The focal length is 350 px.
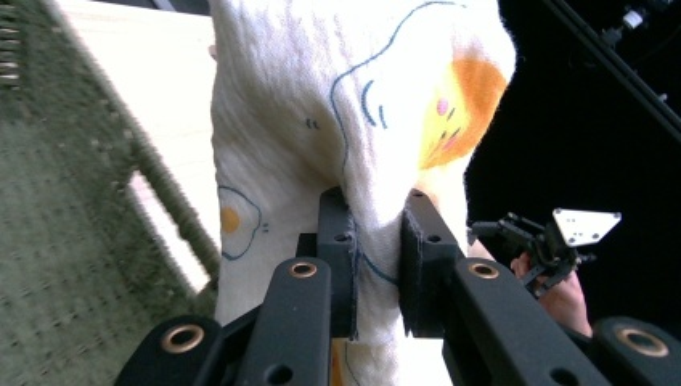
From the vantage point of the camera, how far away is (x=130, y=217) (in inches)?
8.63

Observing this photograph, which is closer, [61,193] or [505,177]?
[61,193]

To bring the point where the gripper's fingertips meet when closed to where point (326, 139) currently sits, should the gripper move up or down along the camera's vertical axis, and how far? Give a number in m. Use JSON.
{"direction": "up", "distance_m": 0.022}

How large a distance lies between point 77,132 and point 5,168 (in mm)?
62

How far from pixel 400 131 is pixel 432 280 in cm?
3.7

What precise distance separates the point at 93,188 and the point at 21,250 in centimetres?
5.4

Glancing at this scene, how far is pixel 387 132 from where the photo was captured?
8.8cm

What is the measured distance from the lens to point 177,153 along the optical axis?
0.342 meters

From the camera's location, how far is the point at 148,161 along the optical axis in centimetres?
18.3

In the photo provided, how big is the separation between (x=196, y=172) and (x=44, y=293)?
0.519ft

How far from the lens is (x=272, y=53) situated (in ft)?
0.295

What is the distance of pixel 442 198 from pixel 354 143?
0.143ft

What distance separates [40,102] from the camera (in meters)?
0.258

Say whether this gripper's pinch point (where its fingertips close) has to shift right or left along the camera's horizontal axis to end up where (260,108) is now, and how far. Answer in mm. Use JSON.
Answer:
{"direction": "left", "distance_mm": 32}

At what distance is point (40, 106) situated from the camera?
261 mm

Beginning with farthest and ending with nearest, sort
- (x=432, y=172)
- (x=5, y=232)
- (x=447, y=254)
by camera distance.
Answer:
1. (x=5, y=232)
2. (x=432, y=172)
3. (x=447, y=254)

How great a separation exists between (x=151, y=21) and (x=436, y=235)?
489 millimetres

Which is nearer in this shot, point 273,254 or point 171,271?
point 273,254

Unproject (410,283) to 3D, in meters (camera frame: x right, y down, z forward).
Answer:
(0.017, 0.022, 0.085)

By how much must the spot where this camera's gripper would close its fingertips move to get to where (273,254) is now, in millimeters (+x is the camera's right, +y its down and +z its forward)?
(-32, 13, 3)

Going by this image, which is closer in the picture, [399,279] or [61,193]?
[399,279]

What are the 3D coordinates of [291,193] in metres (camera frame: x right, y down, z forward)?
(-0.016, 0.000, 0.111)

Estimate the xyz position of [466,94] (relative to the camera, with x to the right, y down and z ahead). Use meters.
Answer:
(0.035, -0.028, 0.097)

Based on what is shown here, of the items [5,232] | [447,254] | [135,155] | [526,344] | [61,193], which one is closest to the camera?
[526,344]

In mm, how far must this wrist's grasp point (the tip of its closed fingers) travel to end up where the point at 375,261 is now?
24

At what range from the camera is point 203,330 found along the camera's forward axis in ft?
0.188

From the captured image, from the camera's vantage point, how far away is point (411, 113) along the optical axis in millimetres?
90
